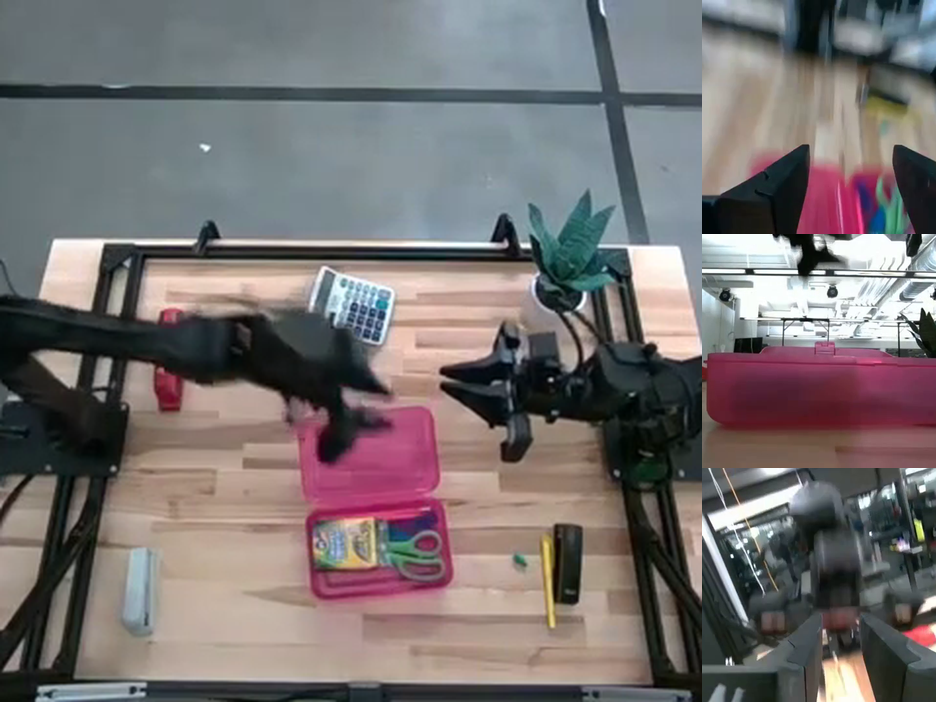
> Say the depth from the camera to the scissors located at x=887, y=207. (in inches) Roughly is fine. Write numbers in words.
Thirteen inches
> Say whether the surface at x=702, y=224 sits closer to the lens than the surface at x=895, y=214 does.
Yes
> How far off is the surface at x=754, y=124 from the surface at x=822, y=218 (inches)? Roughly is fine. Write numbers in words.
Eight inches
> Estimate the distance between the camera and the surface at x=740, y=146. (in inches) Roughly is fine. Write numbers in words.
Fourteen inches
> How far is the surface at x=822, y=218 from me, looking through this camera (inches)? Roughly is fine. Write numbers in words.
Twelve inches
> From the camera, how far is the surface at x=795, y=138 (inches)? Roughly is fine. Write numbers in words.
Fifteen inches
